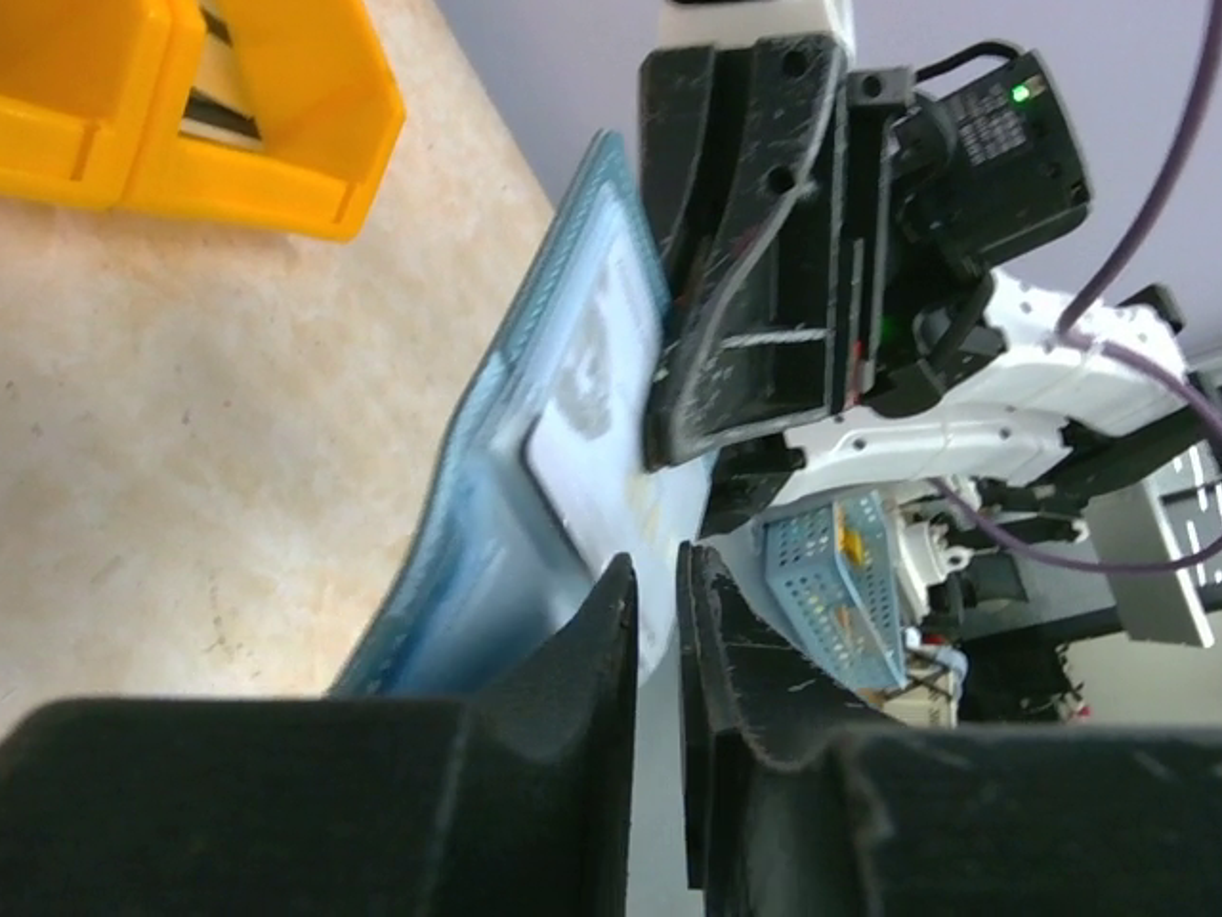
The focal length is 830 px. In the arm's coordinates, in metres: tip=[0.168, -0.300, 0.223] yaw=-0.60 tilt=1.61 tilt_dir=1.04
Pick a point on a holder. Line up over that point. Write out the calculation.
Holder: pixel (505, 488)
Going straight down, the gripper lands at: (17, 798)
Error right in the picture ≈ -0.038 m, ignoring height (the point only appears right of the landing spot because of the viewpoint)
Error up in the picture ≈ -0.009 m, ignoring height (the point only appears above the landing spot because of the viewpoint)
Picture right, in the arm's axes = (cos(yaw), sin(yaw)) = (cos(-0.60), sin(-0.60)) = (0.825, -0.565)
Picture up, in the arm's axes = (-sin(yaw), cos(yaw)) = (0.565, 0.825)
Move = error right × picture right + error up × picture up = -0.038 × (0.825, -0.565) + (-0.009) × (0.565, 0.825) = (-0.036, 0.014) m
Goal = tip + move = (0.168, -0.300) + (-0.036, 0.014) = (0.132, -0.286) m
Distance to move = √((-0.036)² + 0.014²) = 0.039 m
Already lined up (within 0.02 m)? 0.039 ≥ 0.02, so no
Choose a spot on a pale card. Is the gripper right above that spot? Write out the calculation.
Pale card: pixel (594, 409)
Going straight down, the gripper lands at: (17, 798)
Error right in the picture ≈ -0.024 m, ignoring height (the point only appears right of the landing spot because of the viewpoint)
Error up in the picture ≈ 0.020 m
Picture right, in the arm's axes = (cos(yaw), sin(yaw)) = (cos(-0.60), sin(-0.60)) = (0.825, -0.565)
Picture up, in the arm's axes = (-sin(yaw), cos(yaw)) = (0.565, 0.825)
Move = error right × picture right + error up × picture up = -0.024 × (0.825, -0.565) + 0.020 × (0.565, 0.825) = (-0.008, 0.030) m
Goal = tip + move = (0.168, -0.300) + (-0.008, 0.030) = (0.160, -0.270) m
Distance to move = √((-0.008)² + 0.030²) = 0.031 m
Lined up (within 0.02 m)? 0.031 ≥ 0.02, so no
